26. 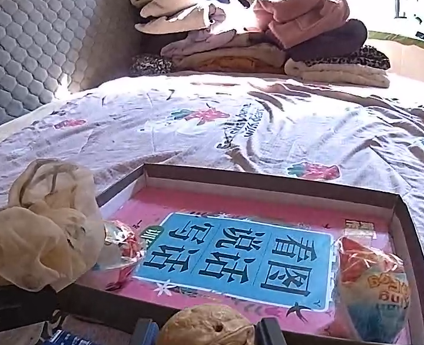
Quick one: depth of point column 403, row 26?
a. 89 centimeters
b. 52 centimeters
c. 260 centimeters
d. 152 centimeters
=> c
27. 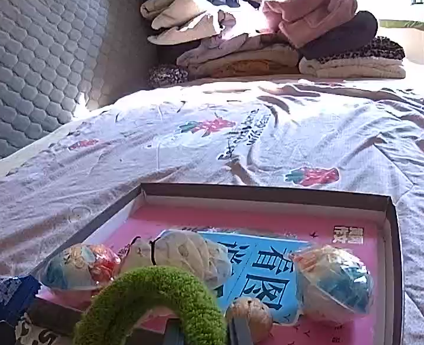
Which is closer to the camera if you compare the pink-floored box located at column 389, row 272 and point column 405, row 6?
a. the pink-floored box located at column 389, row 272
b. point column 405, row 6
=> a
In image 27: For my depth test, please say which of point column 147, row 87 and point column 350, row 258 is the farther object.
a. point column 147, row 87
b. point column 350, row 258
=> a
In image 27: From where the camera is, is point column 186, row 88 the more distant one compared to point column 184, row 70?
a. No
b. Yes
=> a
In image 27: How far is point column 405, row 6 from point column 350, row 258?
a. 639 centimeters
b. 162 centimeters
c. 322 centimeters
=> c
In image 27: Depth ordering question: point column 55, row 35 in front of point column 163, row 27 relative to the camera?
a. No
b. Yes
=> b
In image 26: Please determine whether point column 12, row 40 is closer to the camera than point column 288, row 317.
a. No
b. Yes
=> a
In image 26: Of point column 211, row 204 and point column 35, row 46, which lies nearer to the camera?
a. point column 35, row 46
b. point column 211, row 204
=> b
